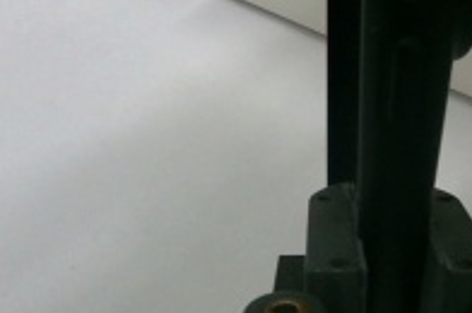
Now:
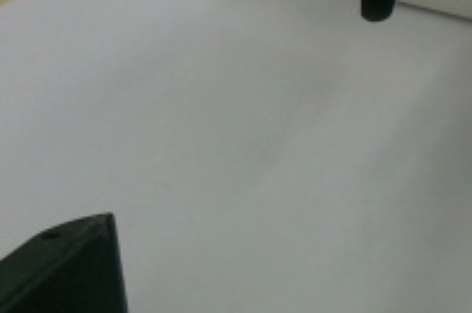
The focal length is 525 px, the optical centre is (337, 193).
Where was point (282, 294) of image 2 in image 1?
out of view
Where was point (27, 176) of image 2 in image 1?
out of view
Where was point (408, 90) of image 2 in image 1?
hidden
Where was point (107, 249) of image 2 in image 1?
on the gripper
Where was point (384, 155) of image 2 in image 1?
hidden
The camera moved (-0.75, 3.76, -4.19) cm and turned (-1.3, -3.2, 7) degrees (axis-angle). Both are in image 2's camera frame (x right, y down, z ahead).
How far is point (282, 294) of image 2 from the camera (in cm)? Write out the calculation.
Same point in image 1: out of view, so can't triangulate
Depth by eye ≈ 20.6 cm
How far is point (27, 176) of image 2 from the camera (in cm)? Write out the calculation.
Same point in image 1: out of view, so can't triangulate
Depth by eye ≈ 25.4 cm
